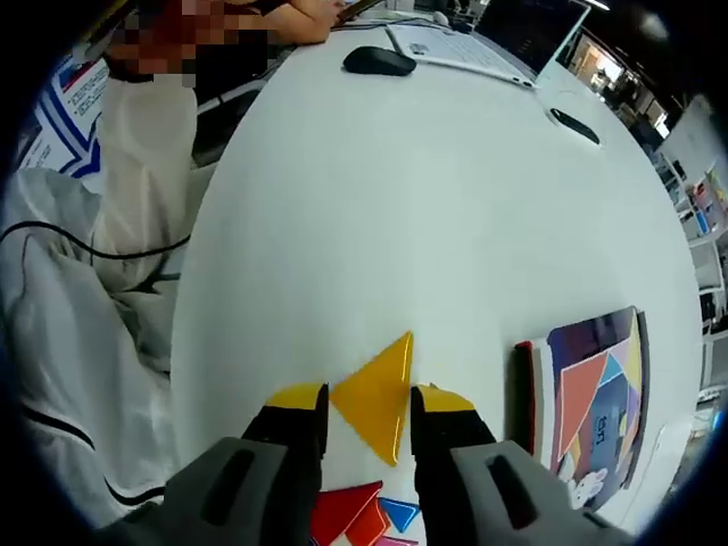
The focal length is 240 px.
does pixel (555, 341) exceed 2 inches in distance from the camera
Yes.
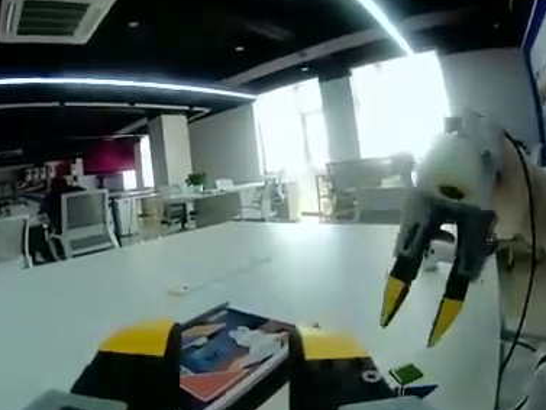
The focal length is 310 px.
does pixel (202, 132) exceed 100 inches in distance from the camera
Yes.
